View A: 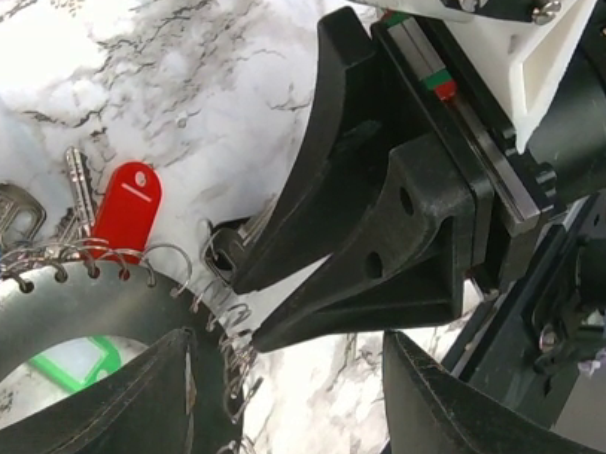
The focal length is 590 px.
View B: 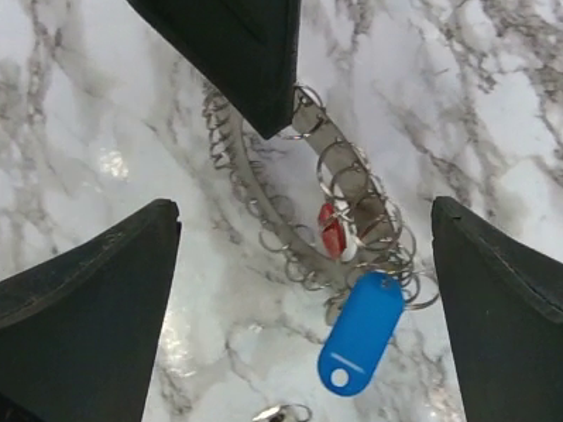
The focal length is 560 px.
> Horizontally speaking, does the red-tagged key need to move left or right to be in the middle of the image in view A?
Right.
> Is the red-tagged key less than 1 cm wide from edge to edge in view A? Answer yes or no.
No.
